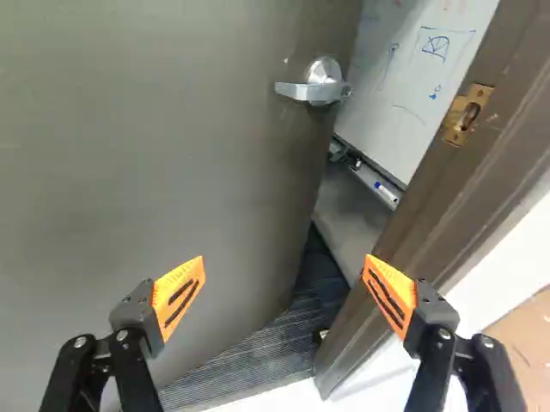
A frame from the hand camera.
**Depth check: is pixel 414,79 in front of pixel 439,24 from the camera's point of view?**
No.

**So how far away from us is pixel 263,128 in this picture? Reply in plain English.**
The camera sees pixel 263,128 at a depth of 0.40 m.

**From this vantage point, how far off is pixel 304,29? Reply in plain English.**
The depth of pixel 304,29 is 0.34 m.

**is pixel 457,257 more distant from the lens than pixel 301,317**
No.

